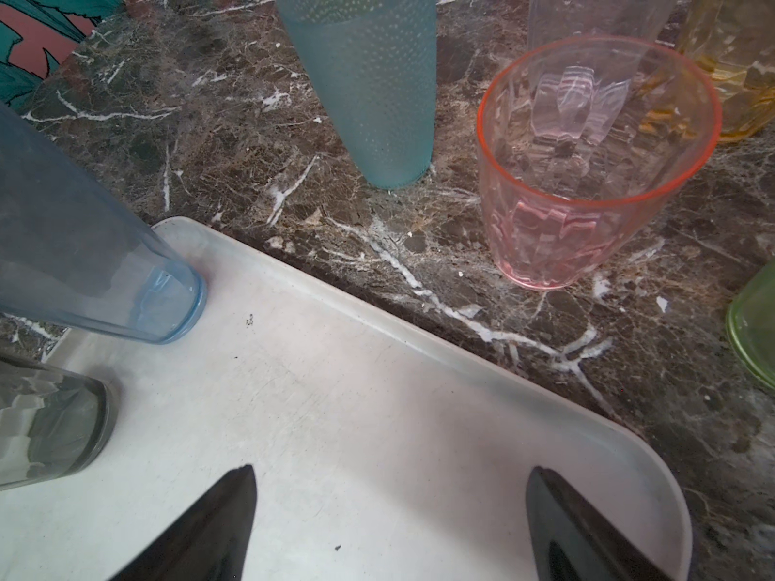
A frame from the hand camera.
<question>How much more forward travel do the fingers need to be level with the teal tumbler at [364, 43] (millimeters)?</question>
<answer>123</answer>
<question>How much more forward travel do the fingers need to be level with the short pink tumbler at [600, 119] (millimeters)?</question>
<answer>116</answer>
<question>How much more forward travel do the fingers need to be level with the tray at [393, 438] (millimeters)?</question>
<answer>68</answer>
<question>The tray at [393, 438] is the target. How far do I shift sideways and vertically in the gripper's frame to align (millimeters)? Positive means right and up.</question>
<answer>[5, -58]</answer>
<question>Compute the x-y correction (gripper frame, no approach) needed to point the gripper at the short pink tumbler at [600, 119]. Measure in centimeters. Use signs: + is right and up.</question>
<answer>[11, 9]</answer>
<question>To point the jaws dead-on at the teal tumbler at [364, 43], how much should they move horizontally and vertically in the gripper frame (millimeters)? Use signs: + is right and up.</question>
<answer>[-8, 119]</answer>
